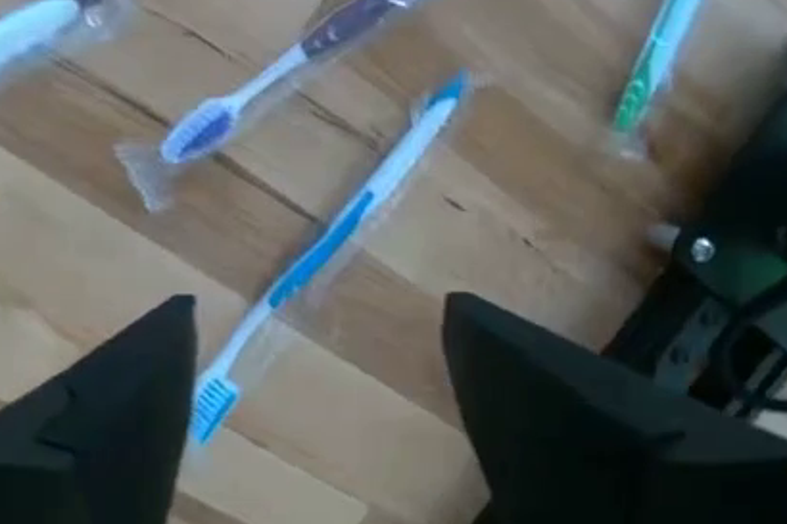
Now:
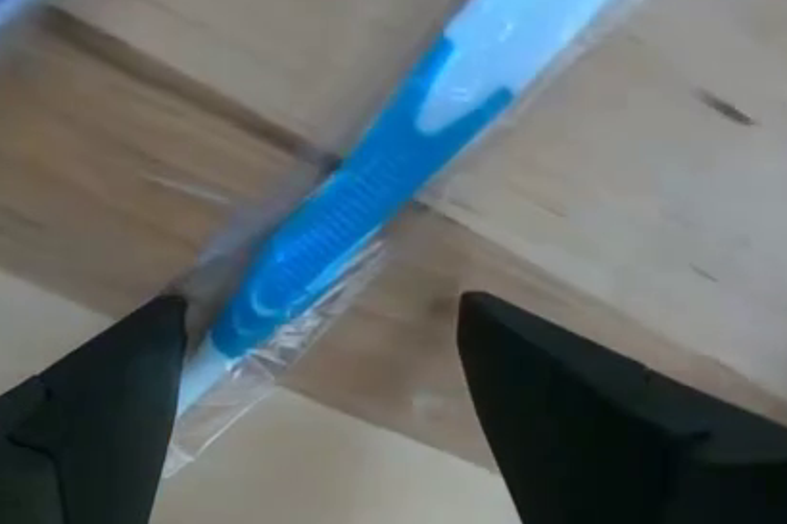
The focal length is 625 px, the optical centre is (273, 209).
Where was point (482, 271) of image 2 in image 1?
[350, 261]
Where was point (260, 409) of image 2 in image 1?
[257, 322]
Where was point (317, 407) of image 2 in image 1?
[282, 323]
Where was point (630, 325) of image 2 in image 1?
[409, 290]
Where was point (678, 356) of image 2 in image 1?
[430, 306]
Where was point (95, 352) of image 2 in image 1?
on the gripper
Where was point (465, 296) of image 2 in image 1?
on the gripper
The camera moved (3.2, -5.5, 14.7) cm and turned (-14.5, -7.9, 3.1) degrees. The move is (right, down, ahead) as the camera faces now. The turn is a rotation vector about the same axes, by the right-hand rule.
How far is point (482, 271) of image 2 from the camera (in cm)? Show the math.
In image 1: (350, 261)
Lens distortion: small
With the camera's turn undone = (350, 261) rotated by (14.5, 7.9, -3.1) degrees = (440, 94)
Parallax in y = 94 - 271 = -177 px
Pixels from centre = 94 - 209 = -115 px
Depth = (focal length * move down - pixels from centre * move ahead) / parallax = (625 * (-5.5) - (-115) * 14.7) / (-177) = (-3437.5 - (-1690.5)) / (-177) = -1747 / (-177) = 9.9 cm
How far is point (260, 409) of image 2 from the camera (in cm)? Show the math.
In image 1: (257, 322)
Lens distortion: small
With the camera's turn undone = (257, 322) rotated by (14.5, 7.9, -3.1) degrees = (345, 161)
Parallax in y = 161 - 409 = -248 px
Pixels from centre = 161 - 209 = -48 px
Depth = (focal length * move down - pixels from centre * move ahead) / parallax = (625 * (-5.5) - (-48) * 14.7) / (-248) = (-3437.5 - (-705.6)) / (-248) = -2731.9 / (-248) = 11.0 cm
